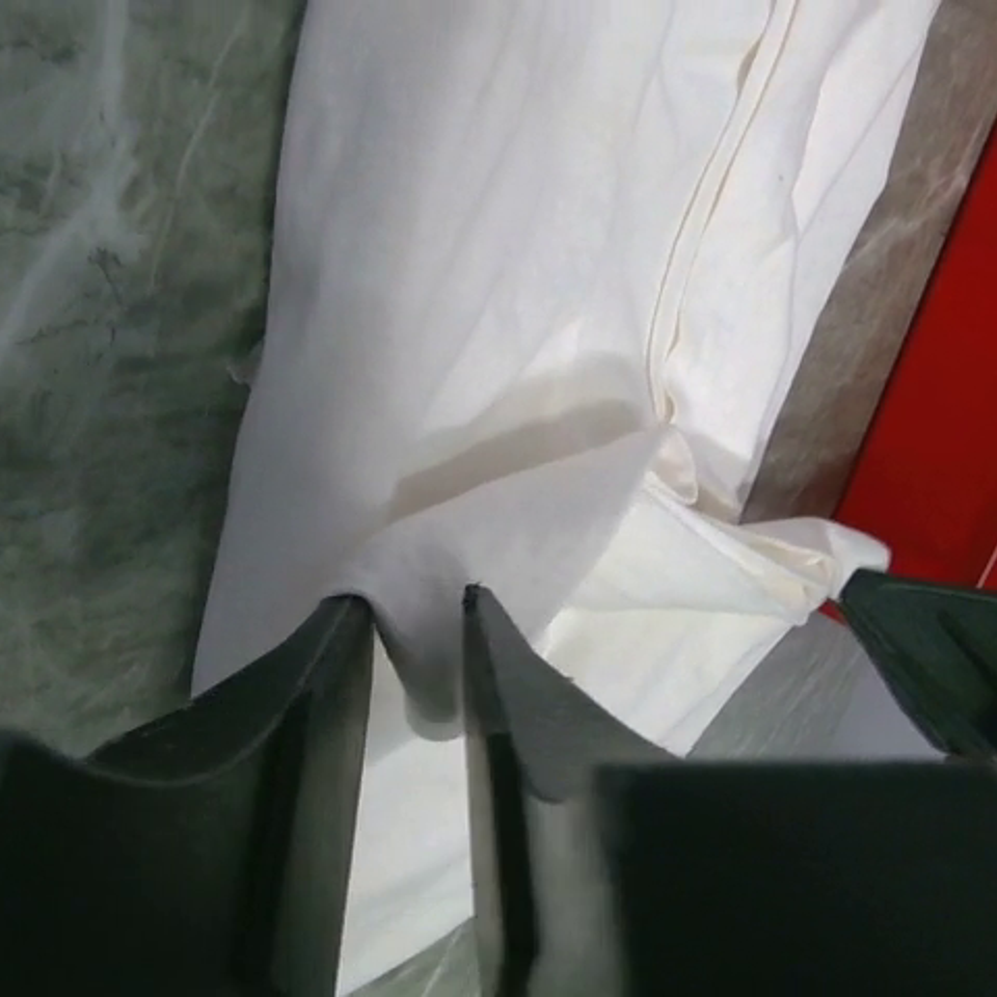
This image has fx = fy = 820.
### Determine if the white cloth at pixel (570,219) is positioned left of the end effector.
no

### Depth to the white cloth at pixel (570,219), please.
The depth is 189 mm.

